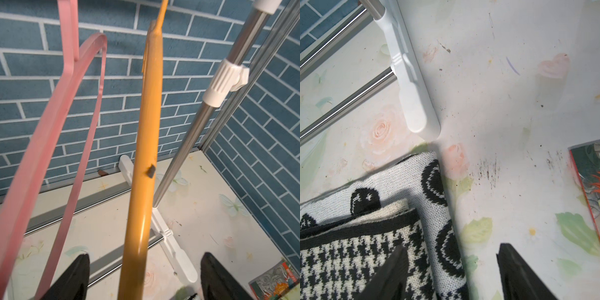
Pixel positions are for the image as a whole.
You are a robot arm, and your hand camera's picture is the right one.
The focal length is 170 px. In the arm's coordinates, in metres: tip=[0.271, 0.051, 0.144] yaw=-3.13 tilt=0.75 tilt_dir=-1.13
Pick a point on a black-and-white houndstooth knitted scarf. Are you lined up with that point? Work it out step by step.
Black-and-white houndstooth knitted scarf: at (332, 260)
Where the gripper would land if lowered straight down: (487, 218)
Gap right in the picture ≈ -0.211 m
Gap up in the picture ≈ -0.059 m
Picture right, in the arm's axes = (cos(yaw), sin(yaw)) = (cos(-3.13), sin(-3.13)) = (-1.000, -0.012)
Picture up, in the arm's axes = (-sin(yaw), cos(yaw)) = (0.012, -1.000)
Move = gap right * picture right + gap up * picture up = -0.211 * (-1.000, -0.012) + (-0.059) * (0.012, -1.000) = (0.210, 0.062) m
Target = tip + move = (0.271, 0.051) + (0.210, 0.062) = (0.481, 0.113) m
Distance to move = sqrt(0.210^2 + 0.062^2) = 0.219 m
Lined up (within 0.02 m)? 0.219 >= 0.02, so no
